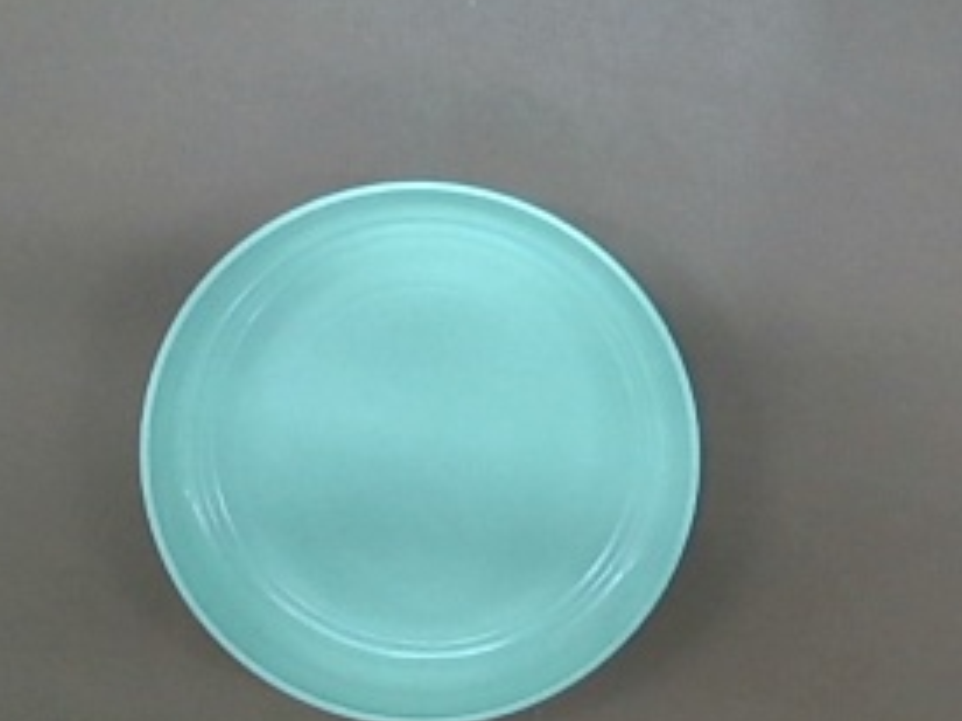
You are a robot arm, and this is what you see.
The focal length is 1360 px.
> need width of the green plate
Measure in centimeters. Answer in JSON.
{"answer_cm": 19.8}
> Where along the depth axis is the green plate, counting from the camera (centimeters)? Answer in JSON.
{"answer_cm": 50.1}
